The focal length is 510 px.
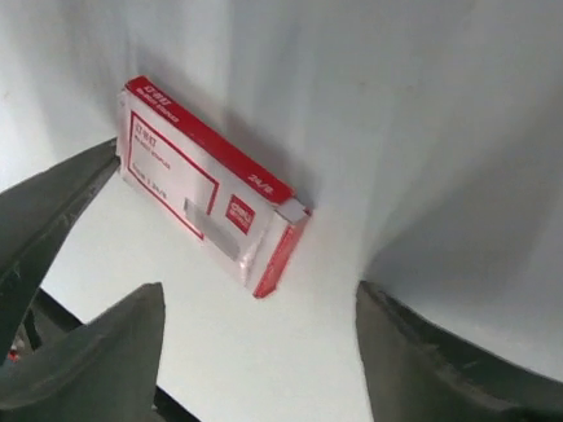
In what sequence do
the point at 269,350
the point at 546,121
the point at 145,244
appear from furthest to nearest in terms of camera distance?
the point at 145,244 → the point at 269,350 → the point at 546,121

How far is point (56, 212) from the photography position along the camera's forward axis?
6.21 inches

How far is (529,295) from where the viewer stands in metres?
0.113

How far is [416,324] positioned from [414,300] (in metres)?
0.028

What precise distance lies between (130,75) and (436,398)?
0.145 meters

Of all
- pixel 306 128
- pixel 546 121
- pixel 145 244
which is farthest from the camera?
pixel 145 244

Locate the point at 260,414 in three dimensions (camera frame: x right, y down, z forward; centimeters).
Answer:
(-0.9, 8.9, 21.6)

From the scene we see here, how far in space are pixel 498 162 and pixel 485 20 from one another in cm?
2.8

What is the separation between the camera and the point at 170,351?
247mm

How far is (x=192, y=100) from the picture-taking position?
0.523ft

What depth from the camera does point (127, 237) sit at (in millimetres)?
225

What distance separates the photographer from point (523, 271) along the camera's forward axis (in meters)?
0.111

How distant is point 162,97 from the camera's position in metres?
0.164

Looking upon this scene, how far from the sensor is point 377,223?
0.428 feet

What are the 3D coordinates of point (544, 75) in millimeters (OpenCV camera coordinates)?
(48, -25, 95)

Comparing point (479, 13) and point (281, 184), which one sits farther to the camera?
point (281, 184)

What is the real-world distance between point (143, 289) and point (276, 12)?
7.7 centimetres

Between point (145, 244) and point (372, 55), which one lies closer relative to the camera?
point (372, 55)

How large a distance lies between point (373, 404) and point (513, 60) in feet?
0.269

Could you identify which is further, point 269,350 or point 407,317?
point 269,350

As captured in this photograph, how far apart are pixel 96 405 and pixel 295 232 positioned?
76 mm

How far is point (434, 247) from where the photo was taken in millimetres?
122

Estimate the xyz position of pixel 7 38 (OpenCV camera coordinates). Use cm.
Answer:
(-12.2, -7.7, 22.2)
